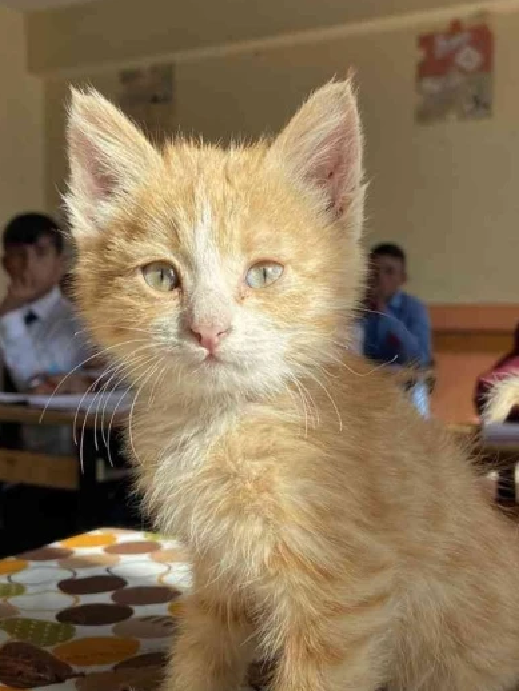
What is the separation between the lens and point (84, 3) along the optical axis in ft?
16.5

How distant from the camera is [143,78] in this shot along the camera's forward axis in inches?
197

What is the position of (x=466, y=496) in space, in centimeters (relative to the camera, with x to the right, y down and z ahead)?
(16, 12, 66)

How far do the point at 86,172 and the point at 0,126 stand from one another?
4.80 m

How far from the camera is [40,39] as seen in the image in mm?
5219

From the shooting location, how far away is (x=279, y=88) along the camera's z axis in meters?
4.61

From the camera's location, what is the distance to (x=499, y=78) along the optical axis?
4.08 meters

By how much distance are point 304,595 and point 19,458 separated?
1.35m

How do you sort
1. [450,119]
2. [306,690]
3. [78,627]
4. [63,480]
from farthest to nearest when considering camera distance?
[450,119] → [63,480] → [78,627] → [306,690]

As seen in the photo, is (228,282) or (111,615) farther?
(111,615)

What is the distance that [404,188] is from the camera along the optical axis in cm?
431

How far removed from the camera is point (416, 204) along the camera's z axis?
429cm

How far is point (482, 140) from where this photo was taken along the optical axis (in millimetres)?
4129

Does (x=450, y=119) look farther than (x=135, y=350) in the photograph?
Yes

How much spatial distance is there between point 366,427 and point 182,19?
178 inches

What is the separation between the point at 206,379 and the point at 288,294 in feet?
0.29

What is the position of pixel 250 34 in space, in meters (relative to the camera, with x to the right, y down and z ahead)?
(-0.05, -1.66, 4.55)

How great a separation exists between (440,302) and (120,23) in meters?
2.46

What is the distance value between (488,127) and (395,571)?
3871 mm

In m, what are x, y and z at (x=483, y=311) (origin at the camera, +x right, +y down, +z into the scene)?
(1.09, -0.16, 4.13)

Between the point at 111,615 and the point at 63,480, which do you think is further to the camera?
the point at 63,480

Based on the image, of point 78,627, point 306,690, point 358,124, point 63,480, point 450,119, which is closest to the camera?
point 306,690

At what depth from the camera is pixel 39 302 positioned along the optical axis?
2706 millimetres
